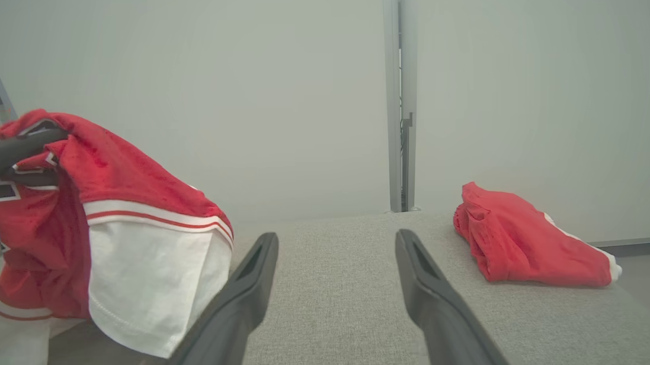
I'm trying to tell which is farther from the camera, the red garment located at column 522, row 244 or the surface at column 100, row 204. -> It would be the red garment located at column 522, row 244.
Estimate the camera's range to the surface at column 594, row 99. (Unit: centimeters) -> It's 70.3cm away.
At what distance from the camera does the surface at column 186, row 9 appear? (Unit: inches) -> I'd say 26.8in.
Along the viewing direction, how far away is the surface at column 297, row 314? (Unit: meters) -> Roughly 0.285m from the viewpoint.
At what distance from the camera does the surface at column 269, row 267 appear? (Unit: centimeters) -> Maybe 9.1cm.
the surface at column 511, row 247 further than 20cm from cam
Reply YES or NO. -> YES
